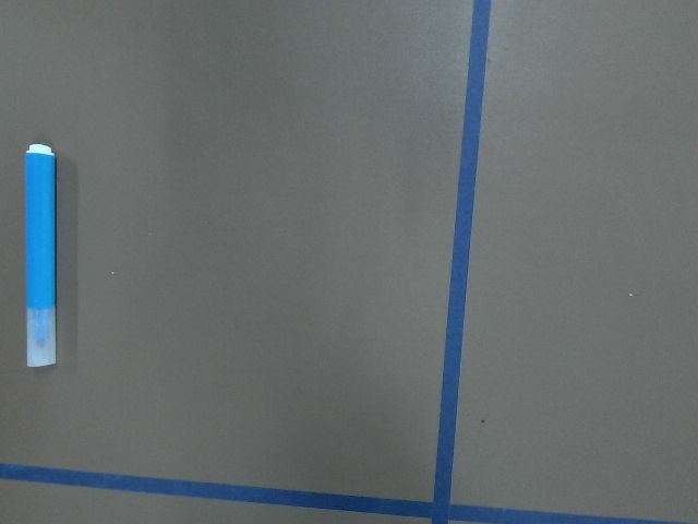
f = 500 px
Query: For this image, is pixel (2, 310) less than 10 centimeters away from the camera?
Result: No
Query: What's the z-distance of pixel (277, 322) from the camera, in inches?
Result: 12.1 inches
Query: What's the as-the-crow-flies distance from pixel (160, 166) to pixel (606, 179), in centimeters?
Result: 26.8 centimeters
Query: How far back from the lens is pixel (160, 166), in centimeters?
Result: 30.8 centimeters
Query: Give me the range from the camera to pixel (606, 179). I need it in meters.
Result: 0.296 meters
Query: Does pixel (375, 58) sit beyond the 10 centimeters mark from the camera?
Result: Yes
